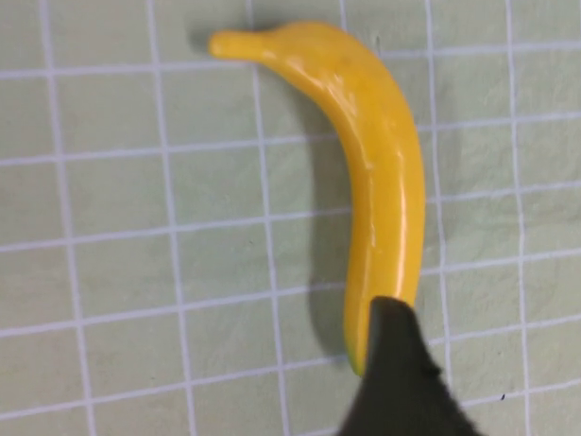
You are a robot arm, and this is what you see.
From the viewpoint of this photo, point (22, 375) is 27.2 cm away.
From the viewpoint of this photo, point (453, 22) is 31.2 cm away.
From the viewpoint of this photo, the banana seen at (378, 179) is 27.6 cm away.
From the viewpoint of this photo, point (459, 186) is 31.7 cm away.
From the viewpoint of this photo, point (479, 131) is 31.8 cm away.
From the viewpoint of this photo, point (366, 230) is 28.2 cm away.
